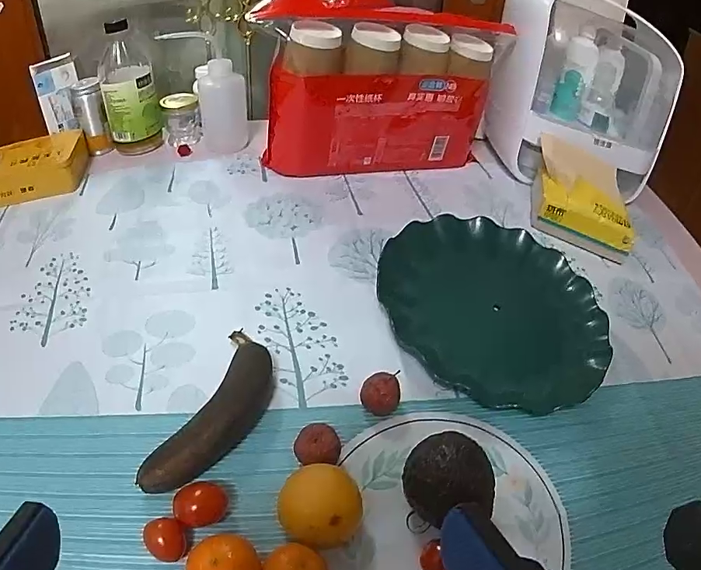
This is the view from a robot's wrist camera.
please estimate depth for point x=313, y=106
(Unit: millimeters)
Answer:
497 millimeters
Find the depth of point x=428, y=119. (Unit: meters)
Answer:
0.562 meters
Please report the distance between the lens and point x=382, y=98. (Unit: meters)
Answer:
0.517 meters
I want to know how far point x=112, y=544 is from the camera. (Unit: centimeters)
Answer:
24.8 centimeters
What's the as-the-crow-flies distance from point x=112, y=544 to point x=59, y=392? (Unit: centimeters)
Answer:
14.1 centimeters
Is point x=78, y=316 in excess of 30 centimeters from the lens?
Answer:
Yes
